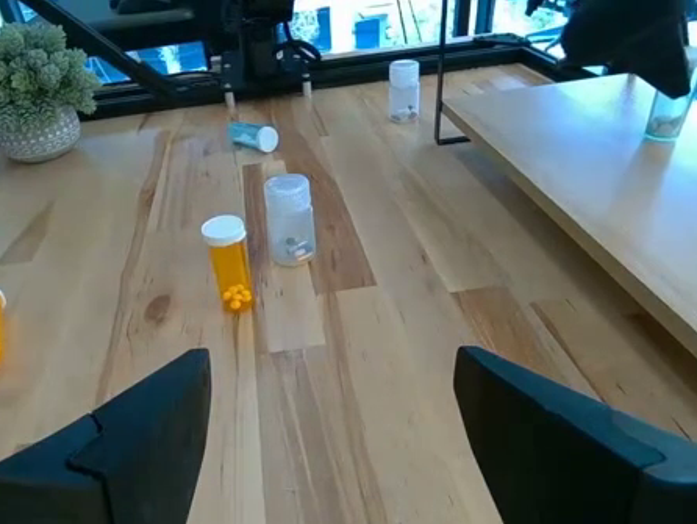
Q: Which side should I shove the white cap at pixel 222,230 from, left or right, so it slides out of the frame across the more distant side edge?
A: left
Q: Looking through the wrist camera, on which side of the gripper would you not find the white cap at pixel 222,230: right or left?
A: right
